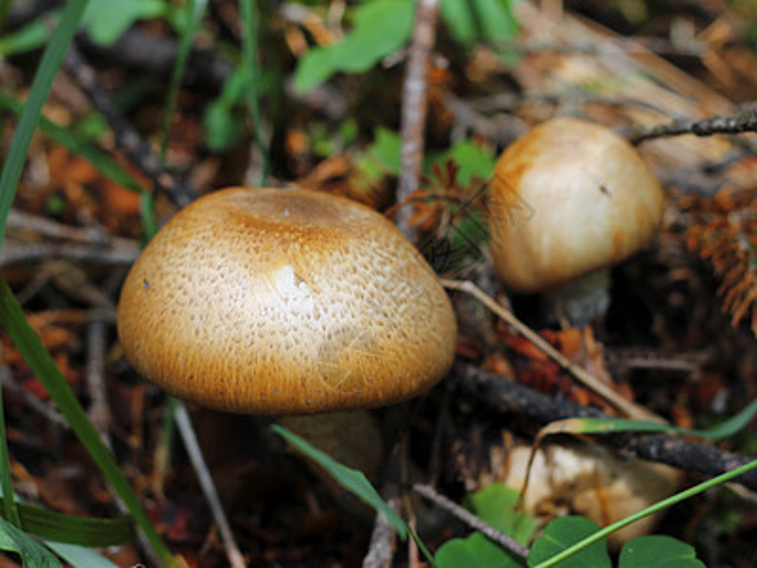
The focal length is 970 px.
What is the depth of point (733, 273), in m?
0.263
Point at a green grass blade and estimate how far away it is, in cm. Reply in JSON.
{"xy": [345, 478], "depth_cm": 20.0}
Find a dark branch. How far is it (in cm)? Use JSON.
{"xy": [629, 443], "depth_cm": 24.2}
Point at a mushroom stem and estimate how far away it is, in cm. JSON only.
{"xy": [341, 447], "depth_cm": 25.2}
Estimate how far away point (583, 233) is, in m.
0.258
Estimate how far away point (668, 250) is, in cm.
29.9
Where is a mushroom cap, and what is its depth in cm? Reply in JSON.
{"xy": [284, 305], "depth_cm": 20.9}
